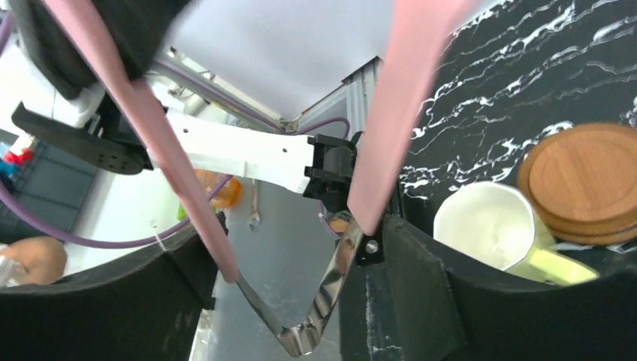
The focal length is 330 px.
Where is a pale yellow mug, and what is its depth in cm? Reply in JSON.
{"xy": [490, 226], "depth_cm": 27.3}
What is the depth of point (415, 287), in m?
0.101
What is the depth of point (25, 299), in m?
0.047
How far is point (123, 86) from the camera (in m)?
0.065
